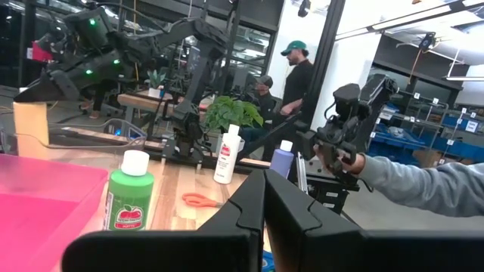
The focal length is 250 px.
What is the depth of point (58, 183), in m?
0.44
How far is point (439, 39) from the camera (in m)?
4.07
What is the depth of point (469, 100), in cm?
431.5
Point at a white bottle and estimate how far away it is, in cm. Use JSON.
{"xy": [231, 139], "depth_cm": 65.4}
